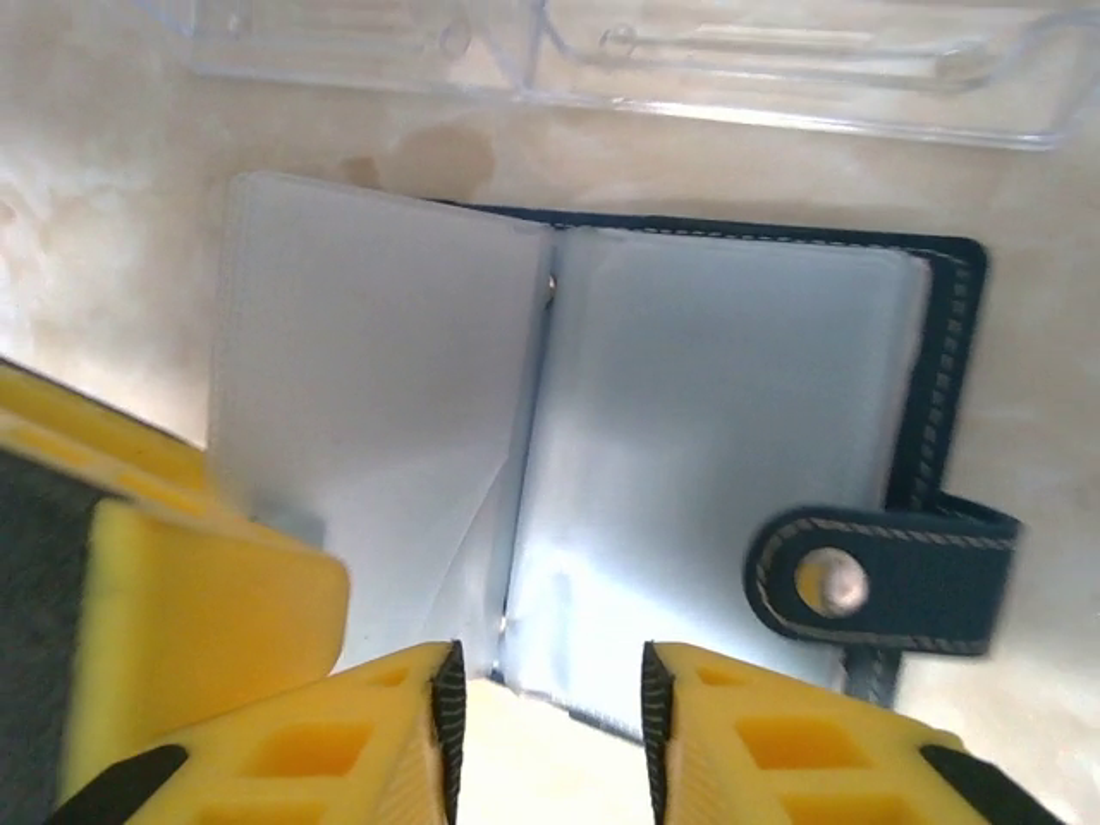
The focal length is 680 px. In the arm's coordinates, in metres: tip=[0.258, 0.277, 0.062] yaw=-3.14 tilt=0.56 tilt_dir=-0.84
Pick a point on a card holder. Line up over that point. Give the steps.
Card holder: at (365, 437)
Going straight down, the gripper lands at: (630, 597)
Gap right in the picture ~ -0.032 m
Gap up in the picture ~ 0.032 m
Picture right, in the arm's axes = (cos(yaw), sin(yaw)) = (cos(-3.14), sin(-3.14)) = (-1.000, -0.002)
Picture up, in the arm's axes = (-sin(yaw), cos(yaw)) = (0.002, -1.000)
Move = gap right * picture right + gap up * picture up = -0.032 * (-1.000, -0.002) + 0.032 * (0.002, -1.000) = (0.032, -0.032) m
Target = tip + move = (0.258, 0.277) + (0.032, -0.032) = (0.290, 0.245) m
Length of the move = sqrt(0.032**2 + (-0.032)**2) = 0.045 m
Lined up before the move (within 0.02 m)? 0.045 >= 0.02, so no
